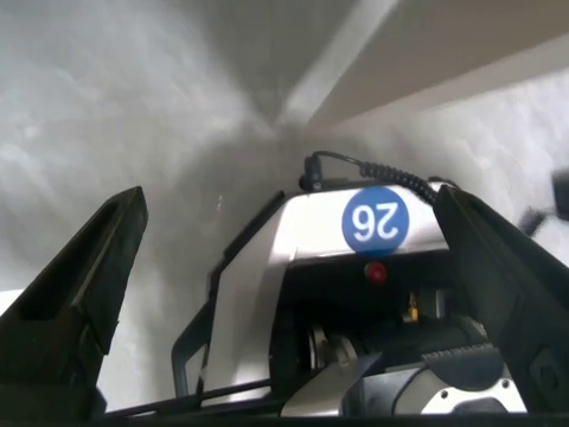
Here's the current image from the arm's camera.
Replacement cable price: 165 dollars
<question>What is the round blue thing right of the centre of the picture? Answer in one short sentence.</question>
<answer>It is a round blue label with a white number on it.</answer>
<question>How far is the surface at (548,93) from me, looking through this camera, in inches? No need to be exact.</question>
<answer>33</answer>
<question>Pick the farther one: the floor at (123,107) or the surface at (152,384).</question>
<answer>surface at (152,384)</answer>
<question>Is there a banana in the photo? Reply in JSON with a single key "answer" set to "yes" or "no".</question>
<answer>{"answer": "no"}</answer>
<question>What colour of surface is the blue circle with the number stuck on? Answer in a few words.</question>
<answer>On a white surface</answer>
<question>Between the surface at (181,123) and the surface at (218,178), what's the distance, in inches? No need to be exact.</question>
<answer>5</answer>
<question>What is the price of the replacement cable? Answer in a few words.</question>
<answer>165 dollars</answer>
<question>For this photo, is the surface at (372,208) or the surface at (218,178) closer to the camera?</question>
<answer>surface at (372,208)</answer>
